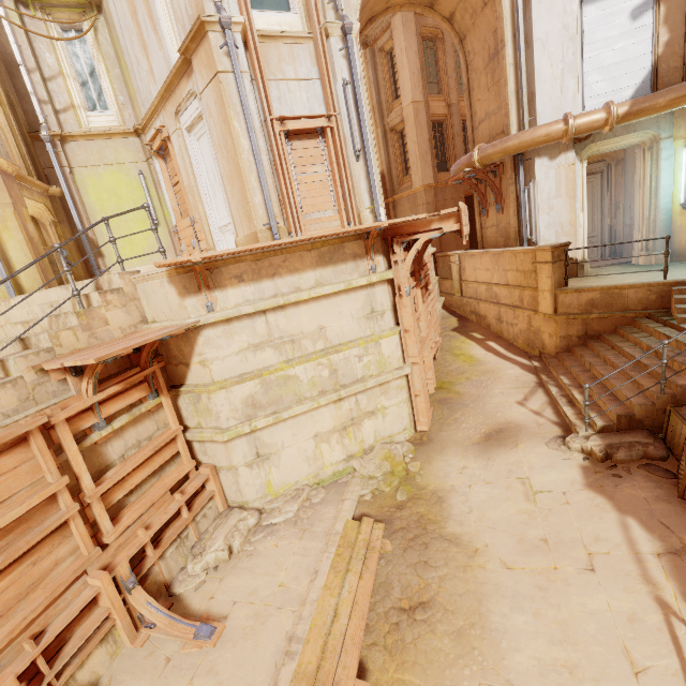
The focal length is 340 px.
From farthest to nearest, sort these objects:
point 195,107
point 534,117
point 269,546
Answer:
point 534,117
point 195,107
point 269,546

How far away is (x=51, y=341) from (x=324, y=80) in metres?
7.93

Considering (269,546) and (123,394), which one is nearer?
(123,394)

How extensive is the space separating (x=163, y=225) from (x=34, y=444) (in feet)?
31.2

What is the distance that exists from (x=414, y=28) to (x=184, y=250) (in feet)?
51.8

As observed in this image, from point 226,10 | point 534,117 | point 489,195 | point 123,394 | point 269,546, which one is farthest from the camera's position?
point 489,195

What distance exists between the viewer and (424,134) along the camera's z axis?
17.7 m

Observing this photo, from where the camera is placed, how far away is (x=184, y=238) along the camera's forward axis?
1123 cm

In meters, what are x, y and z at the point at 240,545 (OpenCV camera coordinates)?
(-1.86, 3.67, 6.23)

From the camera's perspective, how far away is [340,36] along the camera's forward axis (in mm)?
8062

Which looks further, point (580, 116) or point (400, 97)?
point (400, 97)

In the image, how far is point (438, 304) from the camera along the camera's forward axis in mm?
13656

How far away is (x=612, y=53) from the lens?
28.9 ft

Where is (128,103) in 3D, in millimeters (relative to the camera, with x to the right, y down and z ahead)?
(-6961, -7759, 11109)

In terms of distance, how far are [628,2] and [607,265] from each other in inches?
259

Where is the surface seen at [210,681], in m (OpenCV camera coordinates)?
(-1.65, 4.21, 4.27)

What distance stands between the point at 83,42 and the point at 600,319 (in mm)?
17324

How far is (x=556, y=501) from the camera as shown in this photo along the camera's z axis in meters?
5.83

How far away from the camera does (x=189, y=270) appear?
587 centimetres

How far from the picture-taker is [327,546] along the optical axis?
586 centimetres

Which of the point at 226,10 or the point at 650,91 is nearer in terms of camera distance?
the point at 226,10

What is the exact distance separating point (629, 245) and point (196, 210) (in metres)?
13.9

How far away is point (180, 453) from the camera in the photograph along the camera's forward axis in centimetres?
674
